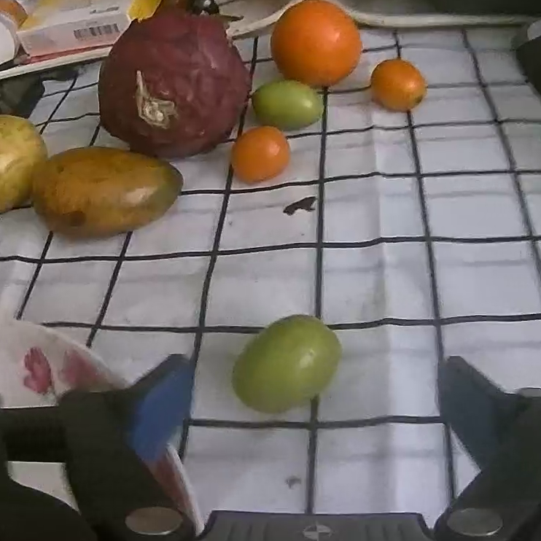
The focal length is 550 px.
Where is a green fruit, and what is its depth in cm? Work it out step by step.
Pixel: (288, 362)
Edges: (241, 399), (333, 331)
Size in pixels = sqrt((333 - 241)^2 + (399 - 331)^2) = 114 px
True size ≈ 3.9 cm
Depth = focal length * true size / size in pixels = 550 * 3.9 / 114 = 18.8 cm
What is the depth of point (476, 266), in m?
0.217
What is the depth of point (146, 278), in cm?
23.3
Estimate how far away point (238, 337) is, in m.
0.208
